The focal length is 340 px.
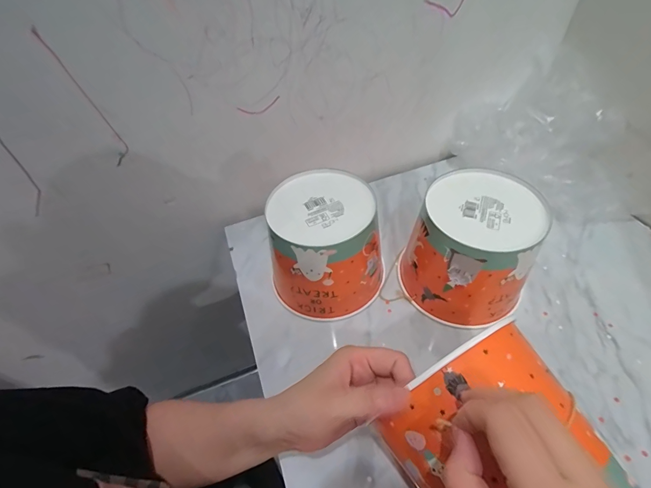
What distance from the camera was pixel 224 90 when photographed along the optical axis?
0.43 meters

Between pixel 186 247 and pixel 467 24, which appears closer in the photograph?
pixel 467 24

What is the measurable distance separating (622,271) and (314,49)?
510 millimetres

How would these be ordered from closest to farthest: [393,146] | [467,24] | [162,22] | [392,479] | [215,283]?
[392,479] → [162,22] → [467,24] → [393,146] → [215,283]

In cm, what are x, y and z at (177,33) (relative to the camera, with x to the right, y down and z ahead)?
(-17.6, -25.1, 40.5)

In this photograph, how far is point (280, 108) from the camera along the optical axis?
477 millimetres

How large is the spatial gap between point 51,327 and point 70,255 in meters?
0.17

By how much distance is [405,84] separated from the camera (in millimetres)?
514

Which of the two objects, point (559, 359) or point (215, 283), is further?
point (215, 283)

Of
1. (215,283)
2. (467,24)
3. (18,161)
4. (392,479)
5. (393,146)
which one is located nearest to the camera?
(392,479)

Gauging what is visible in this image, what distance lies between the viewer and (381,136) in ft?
1.86

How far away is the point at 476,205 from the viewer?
1.283 feet

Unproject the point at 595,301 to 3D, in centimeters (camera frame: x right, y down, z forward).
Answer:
(34.9, 7.5, 43.9)

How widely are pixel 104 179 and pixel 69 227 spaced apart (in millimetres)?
112

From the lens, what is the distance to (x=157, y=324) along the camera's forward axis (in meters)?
0.73

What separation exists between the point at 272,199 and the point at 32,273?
1.431ft

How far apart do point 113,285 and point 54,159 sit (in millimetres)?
255

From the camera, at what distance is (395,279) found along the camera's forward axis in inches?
18.94

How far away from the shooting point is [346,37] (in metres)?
0.44

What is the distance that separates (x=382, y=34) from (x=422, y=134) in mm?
185

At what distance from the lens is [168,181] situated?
1.650ft

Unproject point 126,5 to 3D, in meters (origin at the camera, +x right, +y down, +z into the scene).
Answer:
(-0.191, -0.229, 0.327)

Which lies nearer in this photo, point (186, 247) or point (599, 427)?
point (599, 427)
